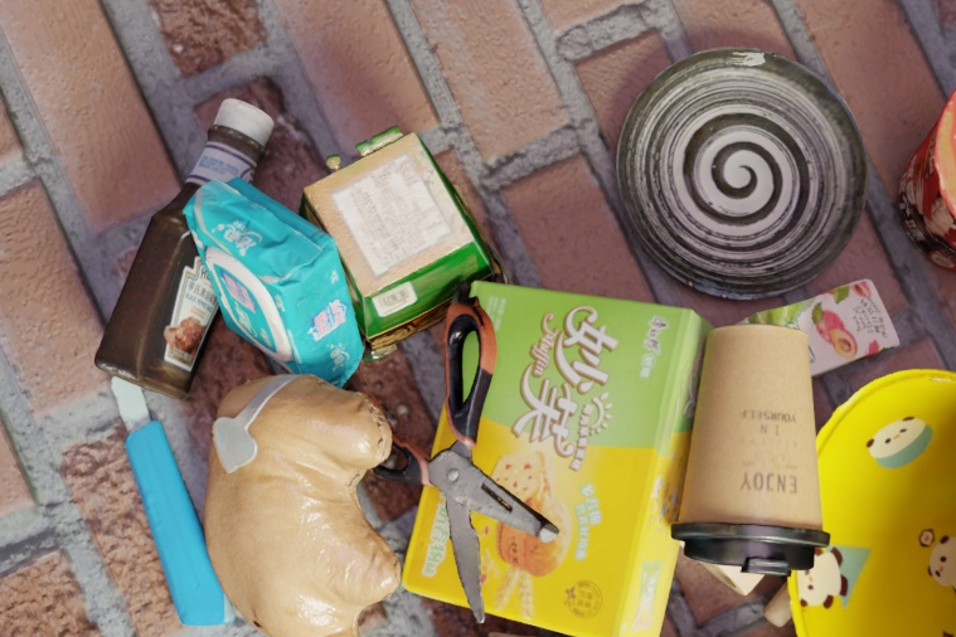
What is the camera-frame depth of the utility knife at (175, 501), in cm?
77.0
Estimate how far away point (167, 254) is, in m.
0.729
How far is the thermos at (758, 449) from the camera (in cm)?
68.1
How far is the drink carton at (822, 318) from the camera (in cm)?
77.0
